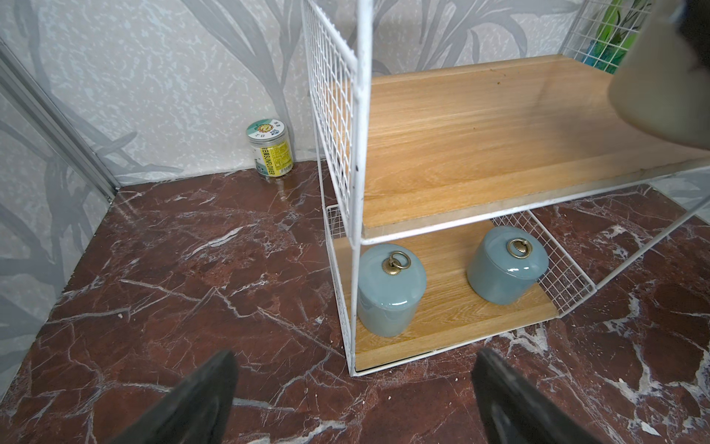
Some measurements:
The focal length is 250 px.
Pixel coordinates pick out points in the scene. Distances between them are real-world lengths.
**Based on this photo, what's the distance between the point at 158,174 and the point at 235,210?**
About 23.1 cm.

**Guess how far the point at 235,210 is from the lens.**
About 48.1 cm.

**Straight-line distance, the point at 163,305 to the point at 103,233?**
About 20.9 cm.

**How far is the point at 103,233 from where the picture was taken?**
About 44.1 cm.

**Determine the distance from the point at 342,205 to the point at 240,128.**
About 48.6 cm.

**Depth to the point at 124,275, please.**
About 38.9 cm.

